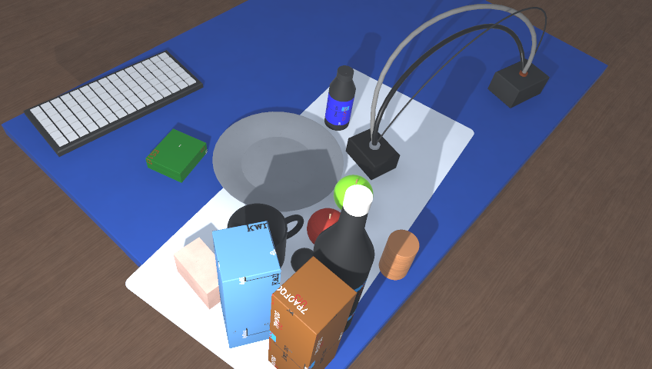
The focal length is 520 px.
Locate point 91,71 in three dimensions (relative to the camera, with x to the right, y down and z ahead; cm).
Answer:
(-93.0, -44.6, 205.5)

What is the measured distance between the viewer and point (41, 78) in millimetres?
2005

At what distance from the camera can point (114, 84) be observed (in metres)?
1.01

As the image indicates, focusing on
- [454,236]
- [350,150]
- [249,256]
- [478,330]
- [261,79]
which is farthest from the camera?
[478,330]

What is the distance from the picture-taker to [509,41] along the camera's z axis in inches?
49.97

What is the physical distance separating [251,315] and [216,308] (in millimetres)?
124

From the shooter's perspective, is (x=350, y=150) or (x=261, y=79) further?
(x=261, y=79)

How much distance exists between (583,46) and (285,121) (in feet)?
6.89

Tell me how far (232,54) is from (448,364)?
1.04 meters

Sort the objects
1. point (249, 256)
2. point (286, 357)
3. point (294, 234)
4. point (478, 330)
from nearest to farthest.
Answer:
point (249, 256), point (286, 357), point (294, 234), point (478, 330)

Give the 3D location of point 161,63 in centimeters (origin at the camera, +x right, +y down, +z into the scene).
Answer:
(-33.7, -24.7, 106.1)

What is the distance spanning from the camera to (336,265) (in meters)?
0.61

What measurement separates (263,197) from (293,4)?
0.59m

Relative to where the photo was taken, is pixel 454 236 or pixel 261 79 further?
pixel 261 79

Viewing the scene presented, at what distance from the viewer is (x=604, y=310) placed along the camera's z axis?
1.65 m

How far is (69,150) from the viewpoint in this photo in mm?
914

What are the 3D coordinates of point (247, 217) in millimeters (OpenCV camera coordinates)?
(-123, 51, 816)

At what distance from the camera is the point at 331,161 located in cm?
95.2

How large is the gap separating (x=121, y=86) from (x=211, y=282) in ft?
1.59

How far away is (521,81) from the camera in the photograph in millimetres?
1096

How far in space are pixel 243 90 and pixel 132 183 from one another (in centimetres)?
30.3

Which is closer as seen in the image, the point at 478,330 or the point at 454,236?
the point at 454,236

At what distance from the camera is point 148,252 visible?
0.82m
